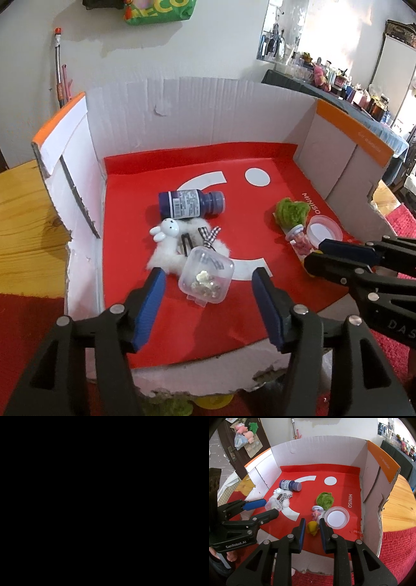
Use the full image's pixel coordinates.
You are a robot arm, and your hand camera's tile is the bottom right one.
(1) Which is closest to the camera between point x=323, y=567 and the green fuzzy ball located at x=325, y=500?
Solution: point x=323, y=567
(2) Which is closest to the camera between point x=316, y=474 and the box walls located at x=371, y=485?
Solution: the box walls located at x=371, y=485
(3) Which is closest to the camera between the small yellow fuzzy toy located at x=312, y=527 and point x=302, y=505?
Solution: the small yellow fuzzy toy located at x=312, y=527
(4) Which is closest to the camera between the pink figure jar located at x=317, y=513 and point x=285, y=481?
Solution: the pink figure jar located at x=317, y=513
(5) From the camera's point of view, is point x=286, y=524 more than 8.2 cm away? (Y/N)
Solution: Y
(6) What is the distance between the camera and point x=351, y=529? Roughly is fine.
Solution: 4 in
